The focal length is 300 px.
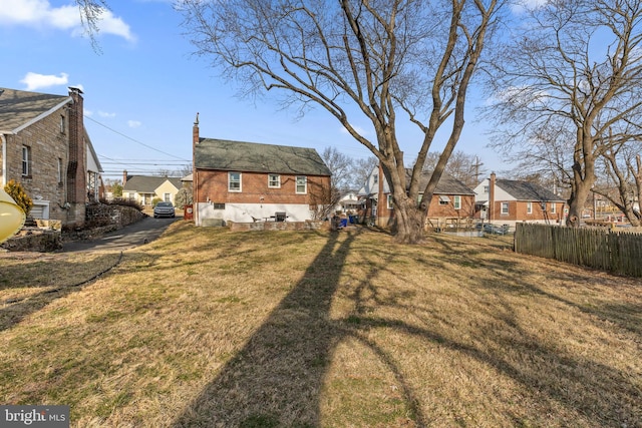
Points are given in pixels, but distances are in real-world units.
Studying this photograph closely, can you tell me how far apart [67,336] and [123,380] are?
159 cm

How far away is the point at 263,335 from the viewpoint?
4191 millimetres

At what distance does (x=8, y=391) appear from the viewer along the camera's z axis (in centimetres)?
276

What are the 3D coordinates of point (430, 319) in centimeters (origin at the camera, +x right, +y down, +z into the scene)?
(183, 176, 502)

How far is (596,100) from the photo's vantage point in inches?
684

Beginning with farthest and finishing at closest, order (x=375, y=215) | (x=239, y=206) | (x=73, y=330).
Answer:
(x=375, y=215) > (x=239, y=206) > (x=73, y=330)

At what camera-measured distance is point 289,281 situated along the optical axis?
7133 millimetres

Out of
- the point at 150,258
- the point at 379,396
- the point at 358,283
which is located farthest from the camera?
the point at 150,258

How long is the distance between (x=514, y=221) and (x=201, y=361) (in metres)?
42.4

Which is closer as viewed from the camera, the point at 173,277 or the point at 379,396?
the point at 379,396

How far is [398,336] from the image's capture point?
14.1 feet

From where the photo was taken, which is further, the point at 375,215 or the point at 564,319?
the point at 375,215

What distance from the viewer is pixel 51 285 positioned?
19.8ft

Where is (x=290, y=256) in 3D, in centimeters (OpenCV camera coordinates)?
(-106, 147, 1047)

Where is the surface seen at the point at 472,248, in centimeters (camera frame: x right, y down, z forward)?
(741, 166, 1466)

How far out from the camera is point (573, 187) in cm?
1958

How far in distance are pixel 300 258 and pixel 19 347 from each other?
7.15m

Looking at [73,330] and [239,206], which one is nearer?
[73,330]

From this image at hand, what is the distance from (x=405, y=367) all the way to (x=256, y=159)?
22.6 metres

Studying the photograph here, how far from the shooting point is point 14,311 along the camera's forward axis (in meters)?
4.63

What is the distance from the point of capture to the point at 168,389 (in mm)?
2906

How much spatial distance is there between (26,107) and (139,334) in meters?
18.0

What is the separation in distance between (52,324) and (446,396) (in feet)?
17.1
